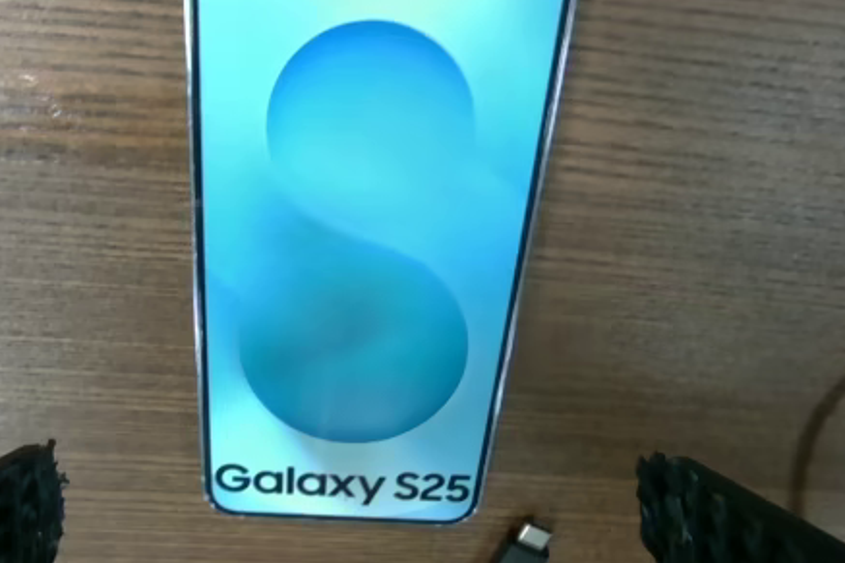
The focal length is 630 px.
How far vertically does the phone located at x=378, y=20 sit from the gripper's forward line, in the gripper's own frame? Roughly is fine.

Target offset 6 cm up.

What is the projected distance from the fingertips to the phone along the approach direction? Roughly is fine.

I'd say 5 cm.

